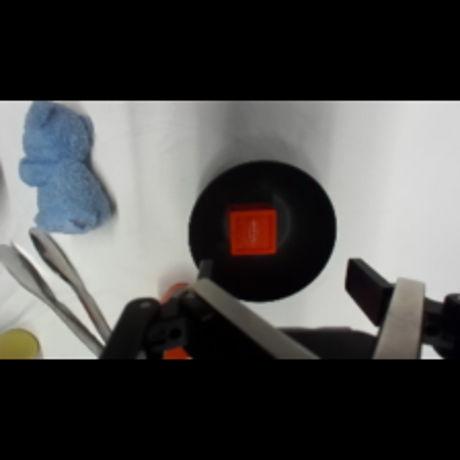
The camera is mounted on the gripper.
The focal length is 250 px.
Distance, the red cube at (253, 231) to the black bowl at (309, 210), in inches?
3.1 in.
The red cube — depth, in inches?
11.9 in.
How much is the width of the red cube, in inches?
2.2 in.
